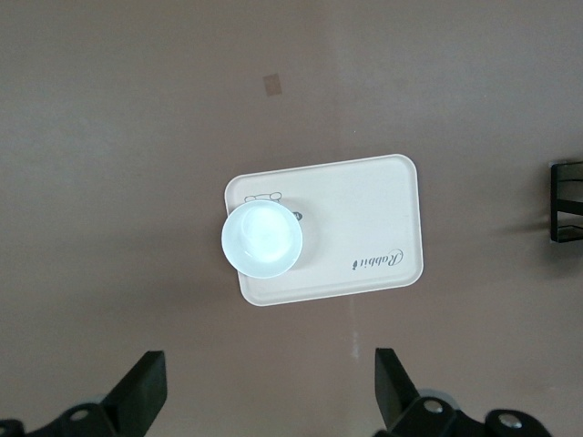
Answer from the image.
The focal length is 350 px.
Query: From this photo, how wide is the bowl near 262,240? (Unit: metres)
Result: 0.123m
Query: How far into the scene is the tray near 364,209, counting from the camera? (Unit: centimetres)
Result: 57.5cm
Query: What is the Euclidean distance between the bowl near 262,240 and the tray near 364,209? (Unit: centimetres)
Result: 17.3cm
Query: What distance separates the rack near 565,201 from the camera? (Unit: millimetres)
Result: 556mm
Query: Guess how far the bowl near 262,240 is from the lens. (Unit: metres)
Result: 0.565m
